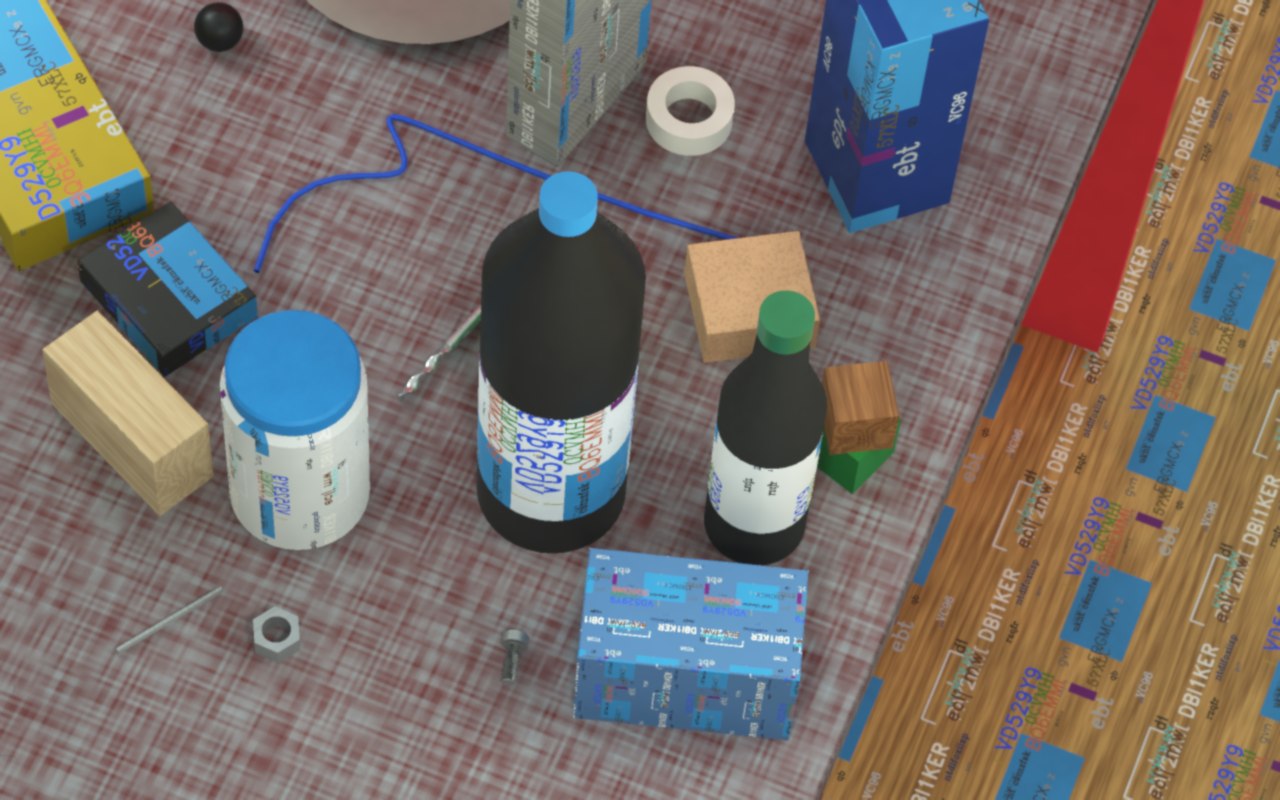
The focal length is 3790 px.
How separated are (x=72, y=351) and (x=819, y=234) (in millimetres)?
466

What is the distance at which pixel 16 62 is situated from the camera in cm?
230.9

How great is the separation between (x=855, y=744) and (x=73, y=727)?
1.027m

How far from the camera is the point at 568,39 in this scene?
2229 mm

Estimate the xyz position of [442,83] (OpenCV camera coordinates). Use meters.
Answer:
(-0.124, -0.198, 2.368)

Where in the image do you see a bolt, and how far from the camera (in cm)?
(514, 649), 215.9 cm

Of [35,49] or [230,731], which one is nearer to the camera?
[230,731]

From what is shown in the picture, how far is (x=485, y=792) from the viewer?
2125 mm

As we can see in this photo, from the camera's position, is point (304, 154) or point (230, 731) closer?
point (230, 731)

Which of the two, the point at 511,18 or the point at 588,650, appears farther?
the point at 511,18

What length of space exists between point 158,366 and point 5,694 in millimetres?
227

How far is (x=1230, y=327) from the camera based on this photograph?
3247 mm

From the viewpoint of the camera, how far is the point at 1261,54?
3395 mm

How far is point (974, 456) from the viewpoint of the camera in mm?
3170

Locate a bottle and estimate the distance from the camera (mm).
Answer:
(767,439), 2083 mm

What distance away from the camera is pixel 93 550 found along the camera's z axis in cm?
219.0

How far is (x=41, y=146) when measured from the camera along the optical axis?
7.477ft

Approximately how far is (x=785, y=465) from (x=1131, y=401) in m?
1.150

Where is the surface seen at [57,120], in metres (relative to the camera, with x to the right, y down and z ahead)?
(-0.352, -0.169, 2.289)
